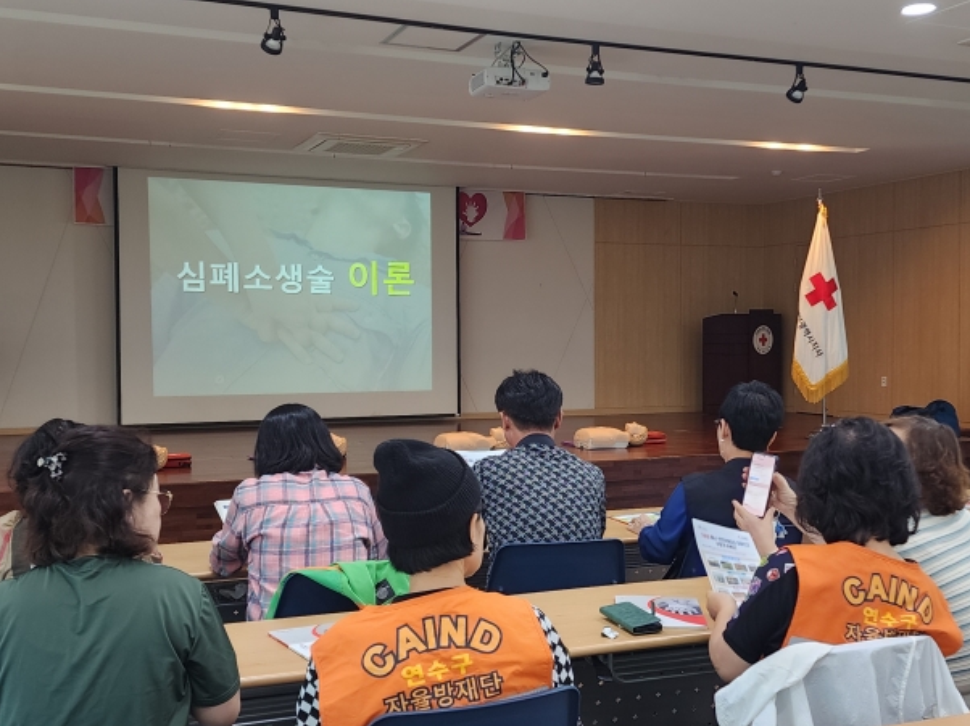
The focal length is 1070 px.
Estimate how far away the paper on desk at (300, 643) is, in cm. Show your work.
Endpoints: (268, 634), (324, 634)
Real size ~ 13.3 cm
Apparent size = 324 - 268 = 56 px
Distance from the camera = focal length * real size / apparent size = 1070 * 13.3 / 56 = 254.1 cm
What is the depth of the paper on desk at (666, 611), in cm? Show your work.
Endpoints: (615, 601), (701, 605)
Real size ~ 22.5 cm
Apparent size = sqrt((701 - 615)**2 + (605 - 601)**2) = 86 px
Distance from the camera = focal length * real size / apparent size = 1070 * 22.5 / 86 = 279.9 cm
